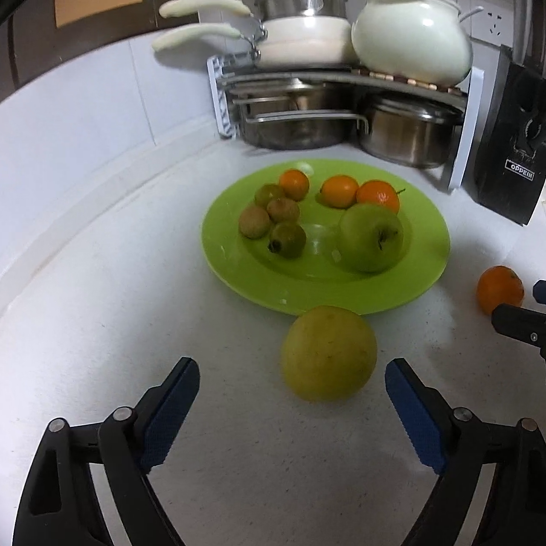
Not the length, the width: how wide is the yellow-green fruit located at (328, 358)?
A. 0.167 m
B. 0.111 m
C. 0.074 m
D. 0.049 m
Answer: D
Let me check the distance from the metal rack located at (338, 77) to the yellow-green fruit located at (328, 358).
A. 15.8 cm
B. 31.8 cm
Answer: B
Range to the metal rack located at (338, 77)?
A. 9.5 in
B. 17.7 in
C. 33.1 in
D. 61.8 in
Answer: A
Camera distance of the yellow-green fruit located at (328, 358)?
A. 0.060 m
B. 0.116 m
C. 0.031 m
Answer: B
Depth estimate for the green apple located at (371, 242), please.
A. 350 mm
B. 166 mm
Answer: B
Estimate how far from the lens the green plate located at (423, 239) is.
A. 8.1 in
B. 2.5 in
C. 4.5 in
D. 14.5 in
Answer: A
